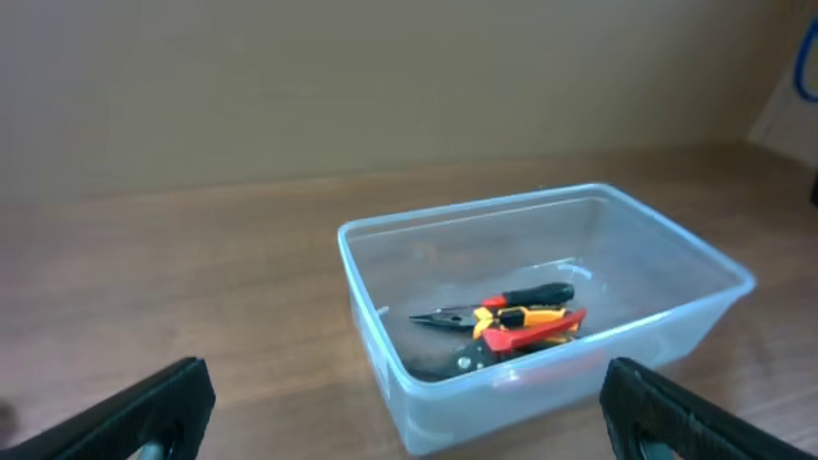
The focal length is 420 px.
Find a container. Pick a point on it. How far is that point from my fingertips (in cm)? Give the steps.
Where the fingertips would meet: pixel (405, 378), depth ≈ 9.5 cm
Container: pixel (441, 256), depth ≈ 43.1 cm
Ahead = object depth - fingertip depth = 43.1 - 9.5 = 33.6 cm
Right of the fingertips ≈ 3.4 cm
Down from the fingertips ≈ -0.8 cm
Straight-line distance = √(ahead² + right² + down²) = √(33.6² + 3.4² + (-0.8)²) = 33.8 cm
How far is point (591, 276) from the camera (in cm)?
47.9
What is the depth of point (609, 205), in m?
0.452
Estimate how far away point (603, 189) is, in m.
0.451
